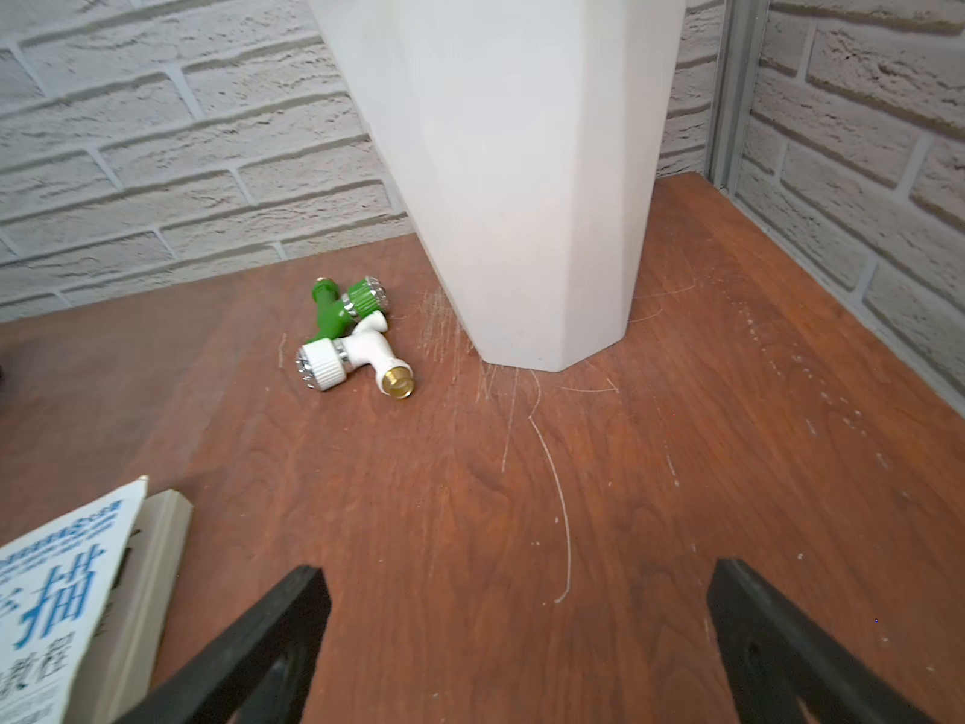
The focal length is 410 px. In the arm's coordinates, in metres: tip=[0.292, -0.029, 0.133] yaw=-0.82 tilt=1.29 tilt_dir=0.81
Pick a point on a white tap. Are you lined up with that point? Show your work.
White tap: at (350, 339)
Spot straight below the gripper: (576, 698)
Error right in the image ≈ -0.168 m
Error up in the image ≈ 0.224 m
Image right, in the arm's axes = (cos(yaw), sin(yaw)) = (cos(-0.82), sin(-0.82)) = (0.682, -0.731)
Image up, in the arm's axes = (-sin(yaw), cos(yaw)) = (0.731, 0.682)
Move = error right × image right + error up × image up = -0.168 × (0.682, -0.731) + 0.224 × (0.731, 0.682) = (0.049, 0.276) m
New position = tip + move = (0.292, -0.029) + (0.049, 0.276) = (0.341, 0.247) m
Length of the move = √(0.049² + 0.276²) = 0.280 m
Lined up (within 0.02 m)? 0.280 ≥ 0.02, so no
